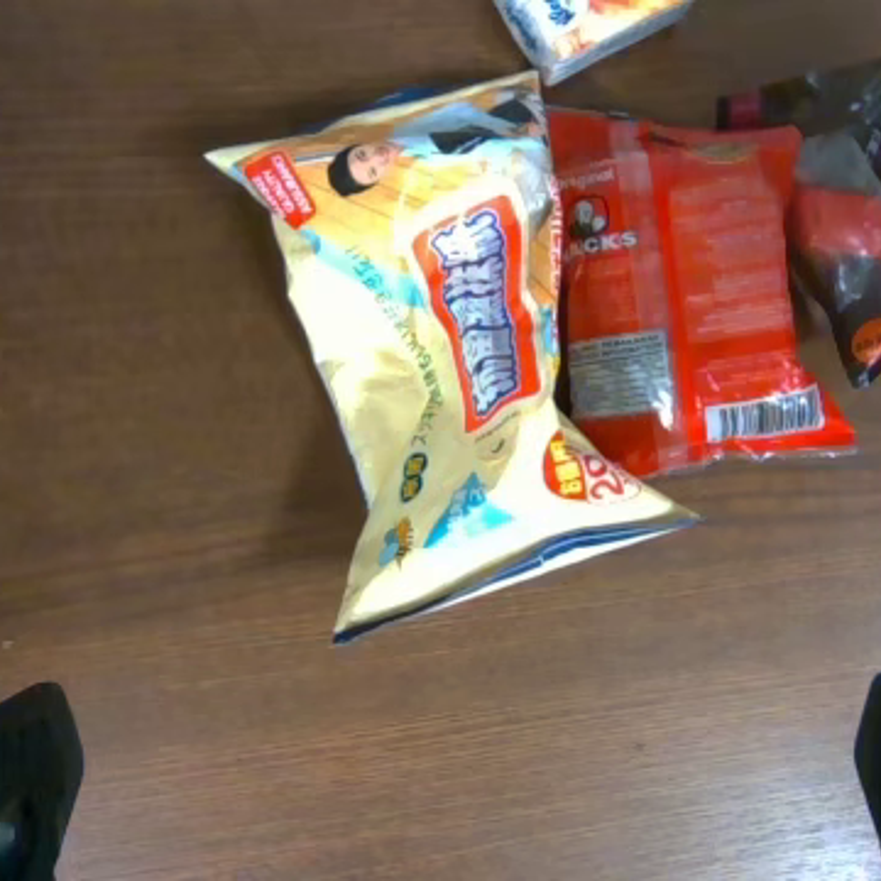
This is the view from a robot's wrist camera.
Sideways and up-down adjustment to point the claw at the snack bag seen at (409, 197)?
left by 23 millimeters, then up by 26 millimeters
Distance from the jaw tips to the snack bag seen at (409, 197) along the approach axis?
224 millimeters
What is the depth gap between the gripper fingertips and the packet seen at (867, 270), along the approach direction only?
257 millimeters
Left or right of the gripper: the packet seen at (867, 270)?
right
